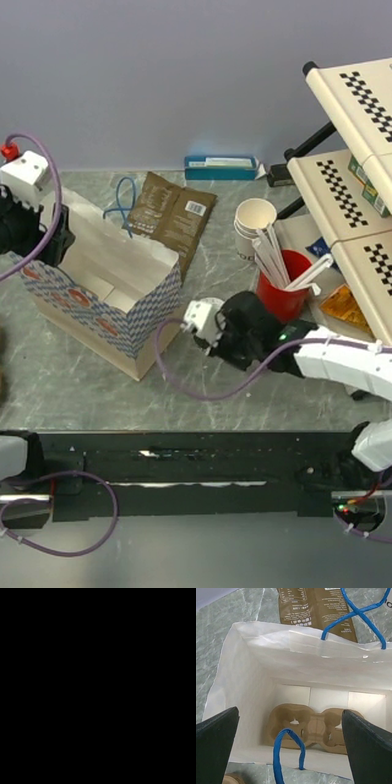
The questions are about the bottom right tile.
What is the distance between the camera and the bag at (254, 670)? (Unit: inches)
13.1 in
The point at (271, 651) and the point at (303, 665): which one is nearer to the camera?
the point at (271, 651)
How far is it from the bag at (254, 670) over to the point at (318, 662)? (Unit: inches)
4.5 in
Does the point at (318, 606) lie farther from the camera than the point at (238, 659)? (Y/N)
Y
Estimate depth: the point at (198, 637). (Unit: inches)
21.7 in
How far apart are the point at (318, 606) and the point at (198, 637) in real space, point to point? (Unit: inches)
13.9 in
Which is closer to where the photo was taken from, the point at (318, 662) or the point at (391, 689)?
the point at (318, 662)
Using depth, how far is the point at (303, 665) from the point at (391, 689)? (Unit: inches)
8.2 in
